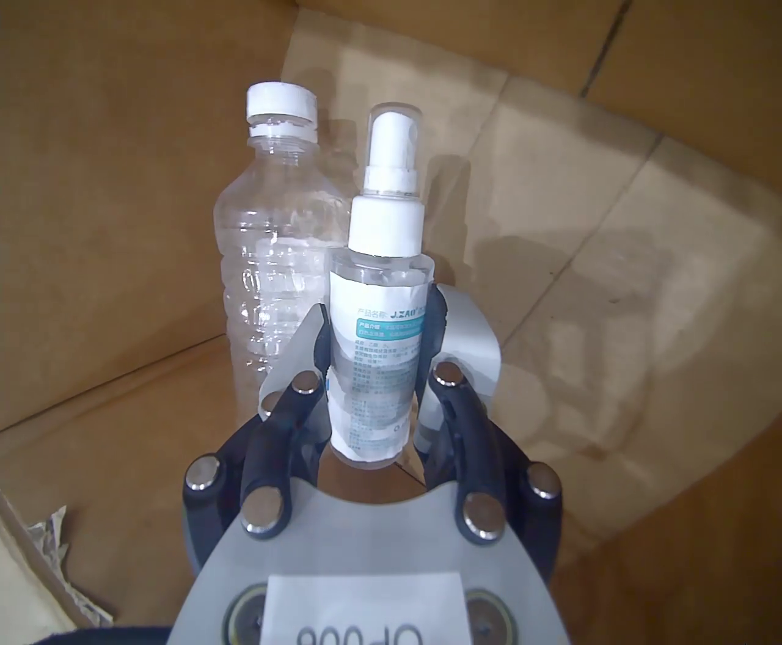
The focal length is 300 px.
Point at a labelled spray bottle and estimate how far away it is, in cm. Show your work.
Pixel: (379, 278)
Opposite edges: (329, 277), (427, 293)
Size in the image = sqrt((427 - 329)**2 + (293 - 277)**2) = 99 px
Actual size ~ 3.5 cm
Distance from the camera = focal length * actual size / size in the image = 300 * 3.5 / 99 = 10.6 cm
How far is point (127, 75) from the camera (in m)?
0.10
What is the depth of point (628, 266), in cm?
11.2
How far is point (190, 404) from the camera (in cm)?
17.7
